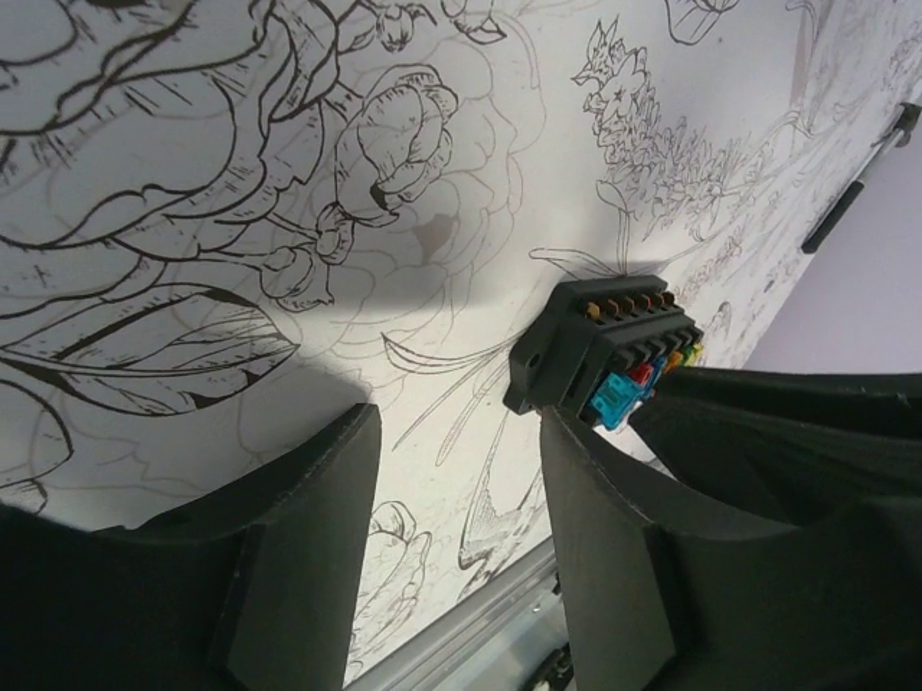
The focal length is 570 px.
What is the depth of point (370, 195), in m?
0.113
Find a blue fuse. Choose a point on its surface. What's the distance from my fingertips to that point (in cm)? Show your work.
Where the fingertips would meet: at (438, 415), depth ≈ 15.0 cm
Blue fuse: at (615, 396), depth ≈ 20.2 cm
Ahead = object depth - fingertip depth = 20.2 - 15.0 = 5.2 cm
Right of the fingertips ≈ 6.1 cm
Down from the fingertips ≈ 0.0 cm
Straight-line distance = √(ahead² + right² + down²) = √(5.2² + 6.1² + 0.0²) = 8.0 cm
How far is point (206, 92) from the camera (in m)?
0.080
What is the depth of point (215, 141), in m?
0.084
